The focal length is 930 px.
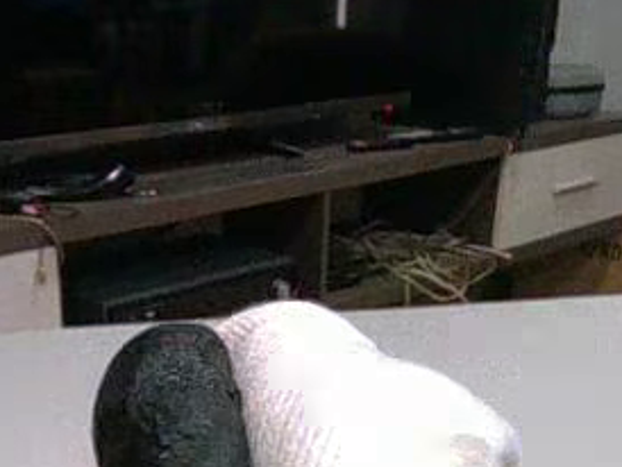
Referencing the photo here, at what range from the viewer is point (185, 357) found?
0.09 m

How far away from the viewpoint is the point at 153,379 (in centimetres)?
8.0

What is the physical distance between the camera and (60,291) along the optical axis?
1.16m

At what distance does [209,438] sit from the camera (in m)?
0.07

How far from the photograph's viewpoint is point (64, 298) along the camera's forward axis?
119.4 cm

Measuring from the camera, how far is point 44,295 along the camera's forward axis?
3.711ft
